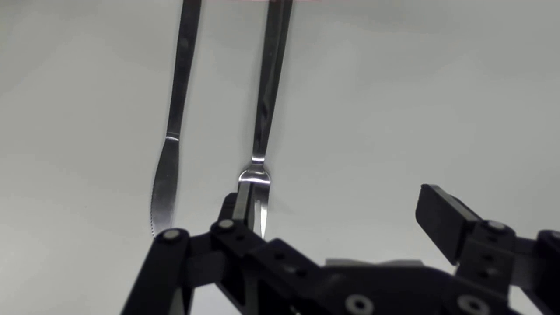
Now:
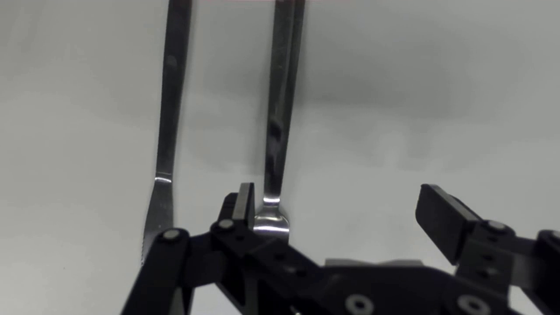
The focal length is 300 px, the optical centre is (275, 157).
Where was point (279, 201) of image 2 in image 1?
[264, 160]
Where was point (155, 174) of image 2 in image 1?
[166, 133]
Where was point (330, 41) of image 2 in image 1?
[310, 36]
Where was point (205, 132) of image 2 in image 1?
[208, 102]
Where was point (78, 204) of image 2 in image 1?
[100, 155]
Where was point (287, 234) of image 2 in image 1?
[268, 187]
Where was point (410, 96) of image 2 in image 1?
[368, 83]
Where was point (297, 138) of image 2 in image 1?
[280, 111]
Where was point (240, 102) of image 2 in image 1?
[237, 79]
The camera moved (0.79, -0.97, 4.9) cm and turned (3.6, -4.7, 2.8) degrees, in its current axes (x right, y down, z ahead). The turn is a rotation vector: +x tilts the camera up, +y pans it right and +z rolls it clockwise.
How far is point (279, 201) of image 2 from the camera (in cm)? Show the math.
Match in image 1: (264, 160)
Lens distortion: small
Without the rotation = (264, 160) rotated by (-3.6, 4.7, -2.8) degrees = (289, 179)
Parallax in y = 179 − 201 = -22 px
Pixels from centre = 179 − 157 = 22 px
Depth = (focal length × move down − pixels from centre × move ahead) / parallax = (300 × (-0.97) − 22 × 4.9) / (-22) = (-291 − 107.8) / (-22) = -398.8 / (-22) = 18.1 cm
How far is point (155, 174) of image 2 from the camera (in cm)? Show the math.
Match in image 1: (166, 133)
Lens distortion: small
Without the rotation = (166, 133) rotated by (-3.6, 4.7, -2.8) degrees = (193, 157)
Parallax in x = 193 − 155 = 38 px
Pixels from centre = 193 − 275 = -82 px
Depth = (focal length × move right − pixels from centre × move ahead) / parallax = (300 × 0.79 − (-82) × 4.9) / 38 = (237 − (-401.8)) / 38 = 638.8 / 38 = 16.8 cm
